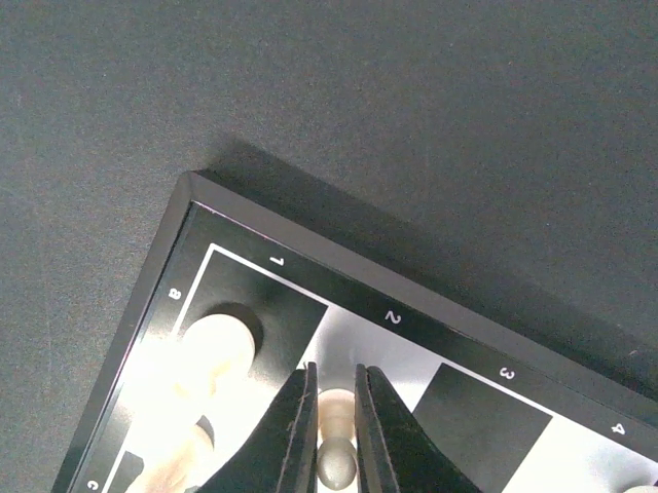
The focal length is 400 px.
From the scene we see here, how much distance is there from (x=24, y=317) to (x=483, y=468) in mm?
141

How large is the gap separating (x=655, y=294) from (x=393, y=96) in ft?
0.291

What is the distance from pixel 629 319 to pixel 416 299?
0.063 meters

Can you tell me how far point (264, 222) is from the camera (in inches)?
3.82

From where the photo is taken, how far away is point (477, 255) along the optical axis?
11.0cm

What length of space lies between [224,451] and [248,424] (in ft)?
0.035

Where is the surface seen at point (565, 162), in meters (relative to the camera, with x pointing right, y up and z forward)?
(0.063, 0.022, 0.104)

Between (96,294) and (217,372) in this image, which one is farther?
(96,294)

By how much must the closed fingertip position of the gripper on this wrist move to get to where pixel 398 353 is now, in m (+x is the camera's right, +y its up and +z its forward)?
(0.015, 0.007, 0.004)

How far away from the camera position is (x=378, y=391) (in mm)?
75

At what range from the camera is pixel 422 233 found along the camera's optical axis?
0.360ft

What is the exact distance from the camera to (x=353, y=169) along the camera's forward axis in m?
0.108

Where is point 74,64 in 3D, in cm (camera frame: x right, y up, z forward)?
(-6.9, 5.0, 10.9)

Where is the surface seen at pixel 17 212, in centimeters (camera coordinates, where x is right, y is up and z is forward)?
(-9.1, 1.1, 11.8)

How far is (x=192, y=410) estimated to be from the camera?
3.01 inches

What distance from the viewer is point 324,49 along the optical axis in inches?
4.08

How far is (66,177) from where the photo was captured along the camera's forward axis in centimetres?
11.5

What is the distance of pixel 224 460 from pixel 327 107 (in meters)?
0.099

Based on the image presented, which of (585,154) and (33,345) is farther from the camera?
(33,345)

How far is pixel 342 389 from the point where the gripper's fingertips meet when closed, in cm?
0.7

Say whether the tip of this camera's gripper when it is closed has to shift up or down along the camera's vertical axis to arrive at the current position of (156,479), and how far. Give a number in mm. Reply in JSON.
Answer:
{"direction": "down", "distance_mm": 18}

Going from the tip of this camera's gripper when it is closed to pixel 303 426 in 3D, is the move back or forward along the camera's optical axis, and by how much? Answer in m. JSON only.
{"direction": "back", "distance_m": 0.031}

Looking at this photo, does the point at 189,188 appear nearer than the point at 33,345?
Yes

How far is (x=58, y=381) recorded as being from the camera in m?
0.127

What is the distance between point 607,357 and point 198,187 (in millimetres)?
120
